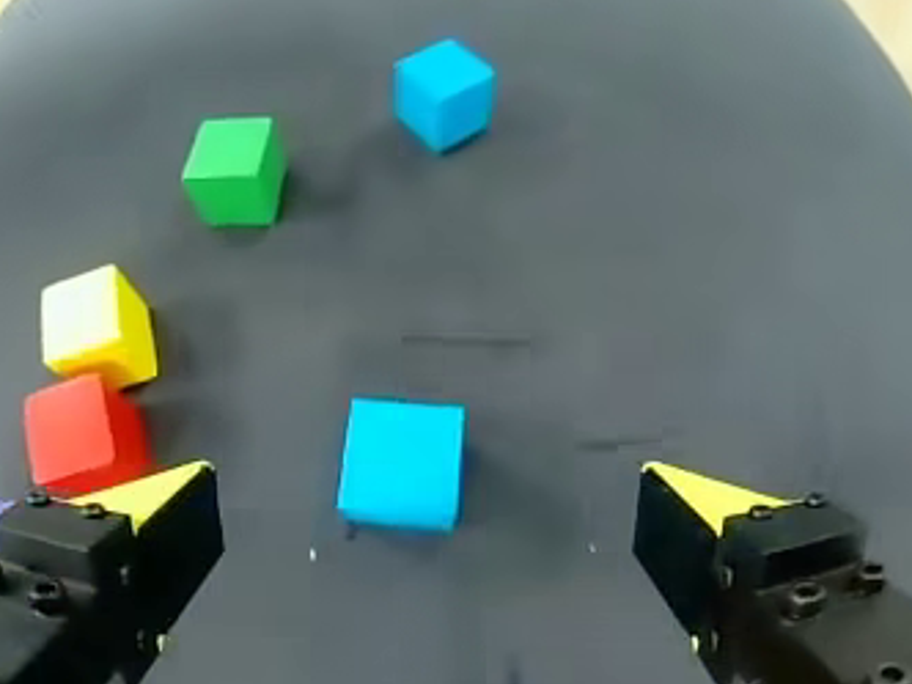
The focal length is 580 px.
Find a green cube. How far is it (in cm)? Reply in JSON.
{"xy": [232, 177], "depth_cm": 19.3}
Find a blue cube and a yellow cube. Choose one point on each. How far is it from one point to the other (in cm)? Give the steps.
Blue cube: pixel (405, 446), depth ≈ 14.5 cm
Yellow cube: pixel (92, 314), depth ≈ 15.9 cm
Difference in the image plane ≈ 10.7 cm
Depth difference = 15.9 − 14.5 = 1.4 cm
Distance = √(difference in the image plane² + depth difference²) = √(10.7² + 1.4²) = 10.8 cm
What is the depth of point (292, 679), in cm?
13.2
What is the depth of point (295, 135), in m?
0.24
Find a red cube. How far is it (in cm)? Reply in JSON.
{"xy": [81, 424], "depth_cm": 14.0}
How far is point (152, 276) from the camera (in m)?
0.20
